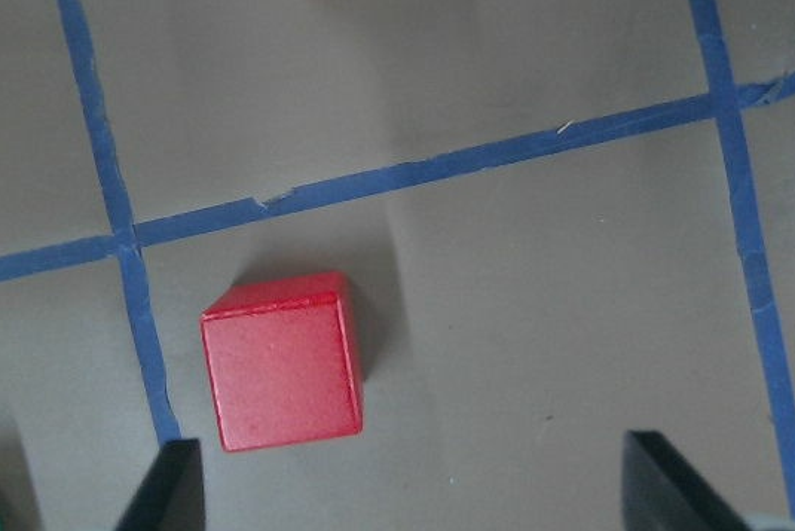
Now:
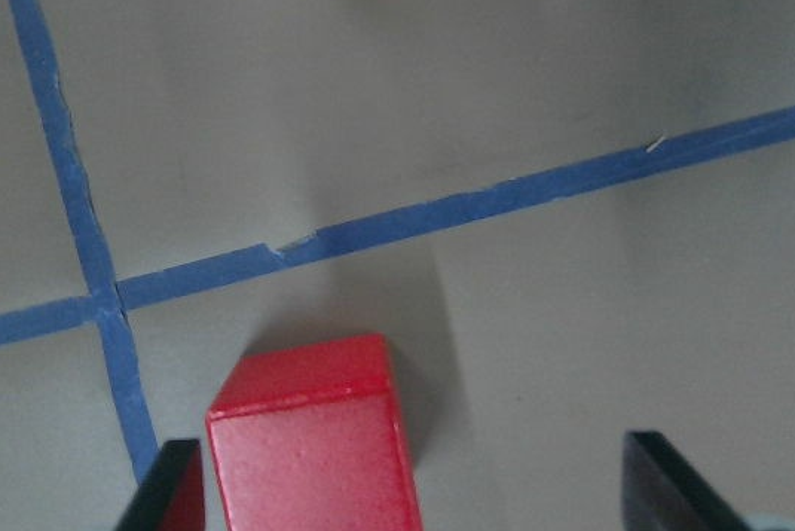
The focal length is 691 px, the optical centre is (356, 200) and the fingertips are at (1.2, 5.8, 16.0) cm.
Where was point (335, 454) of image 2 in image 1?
[295, 348]
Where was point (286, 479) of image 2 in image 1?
[258, 366]
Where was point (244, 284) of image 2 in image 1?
[235, 229]
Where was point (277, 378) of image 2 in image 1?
[255, 295]
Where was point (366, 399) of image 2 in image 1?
[320, 307]
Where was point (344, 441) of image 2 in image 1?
[302, 338]
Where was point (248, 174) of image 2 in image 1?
[241, 143]
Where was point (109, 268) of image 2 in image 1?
[128, 213]
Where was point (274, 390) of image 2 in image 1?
[252, 300]
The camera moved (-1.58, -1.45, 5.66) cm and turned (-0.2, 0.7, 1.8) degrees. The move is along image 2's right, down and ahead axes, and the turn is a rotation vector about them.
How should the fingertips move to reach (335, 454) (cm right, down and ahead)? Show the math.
Same point in image 1: (295, 348)
Lens distortion: small
With the camera's turn undone = (295, 348) rotated by (0.2, -0.7, -1.8) degrees = (291, 348)
Shift in y = 348 - 454 = -106 px
Pixels from centre = 348 - 200 = 148 px
Depth = (focal length * move down - pixels from centre * move ahead) / shift = (691 * (-1.45) - 148 * 5.66) / (-106) = (-1001.95 - 837.68) / (-106) = -1839.63 / (-106) = 17.4 cm
Right of the camera = (x - centre x) * depth / focal length = (335 - 356) * 17.4 / 691 = -0.5 cm
Down from the camera = (y - centre y) * depth / focal length = (454 - 200) * 17.4 / 691 = 6.4 cm
From the fingertips = (right, down, depth) - fingertips = (-0.5, 6.4, 17.4) - (1.2, 5.8, 16.0) = (-1.7, 0.6, 1.4) cm
Would the fingertips close on that exact spot? maybe
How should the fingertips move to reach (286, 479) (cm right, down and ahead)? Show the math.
Same point in image 1: (258, 366)
Lens distortion: small
With the camera's turn undone = (258, 366) rotated by (0.2, -0.7, -1.8) degrees = (255, 367)
Shift in y = 367 - 479 = -112 px
Pixels from centre = 367 - 200 = 167 px
Depth = (focal length * move down - pixels from centre * move ahead) / shift = (691 * (-1.45) - 167 * 5.66) / (-112) = (-1001.95 - 945.22) / (-112) = -1947.17 / (-112) = 17.4 cm
Right of the camera = (x - centre x) * depth / focal length = (286 - 356) * 17.4 / 691 = -1.8 cm
Down from the camera = (y - centre y) * depth / focal length = (479 - 200) * 17.4 / 691 = 7.0 cm
From the fingertips = (right, down, depth) - fingertips = (-1.8, 7.0, 17.4) - (1.2, 5.8, 16.0) = (-3.0, 1.2, 1.4) cm
Would the fingertips close on that exact spot? maybe
